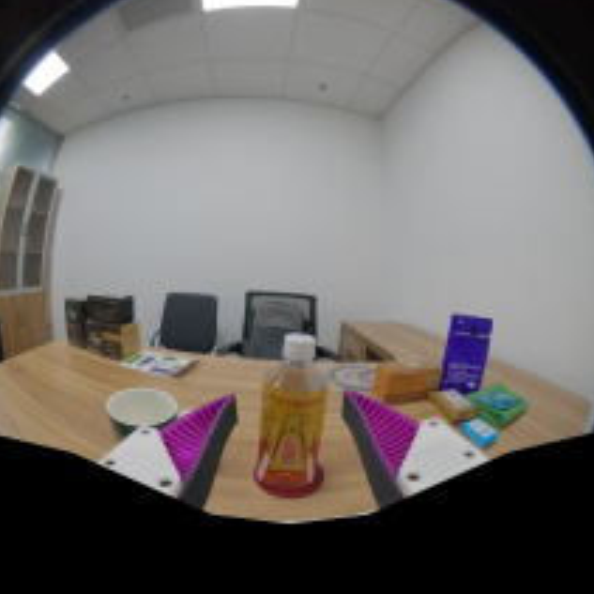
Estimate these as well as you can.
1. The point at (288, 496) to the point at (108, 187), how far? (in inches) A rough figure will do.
About 92 inches
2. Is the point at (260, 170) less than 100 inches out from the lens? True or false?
True
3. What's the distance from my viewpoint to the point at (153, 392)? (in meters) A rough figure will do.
About 0.25 meters
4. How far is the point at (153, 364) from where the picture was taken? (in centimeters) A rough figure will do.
About 53 centimeters
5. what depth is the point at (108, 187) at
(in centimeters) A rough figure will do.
About 145 centimeters
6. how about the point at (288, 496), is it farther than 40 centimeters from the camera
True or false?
False
